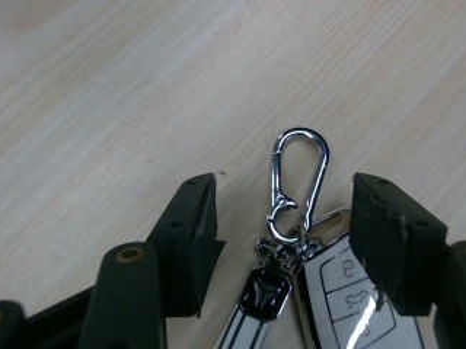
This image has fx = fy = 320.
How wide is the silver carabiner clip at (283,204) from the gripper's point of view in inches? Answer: 0.7 inches
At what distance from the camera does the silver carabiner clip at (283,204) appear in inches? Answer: 4.8 inches
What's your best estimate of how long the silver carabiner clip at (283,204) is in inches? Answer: 1.8 inches
